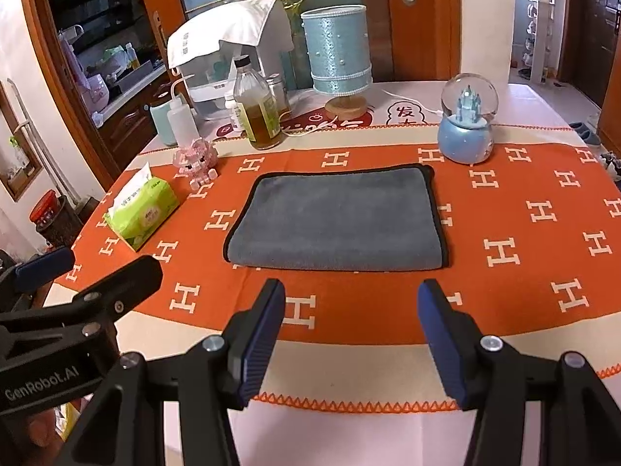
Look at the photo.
1. bigger irl: the grey towel at [375, 220] or the tissue pack?
[A] the grey towel
[B] the tissue pack
[A]
2. The grey towel at [375, 220] stays where it is. Does the snow globe need to be moved left or right to reach it?
[A] left
[B] right
[A]
3. The snow globe is where the pink toy has to end up. Which way does it move, left or right?
[A] right
[B] left
[A]
4. Someone wants to drag the snow globe to the tissue pack. Do they drag it right or left in the picture?
[A] right
[B] left
[B]
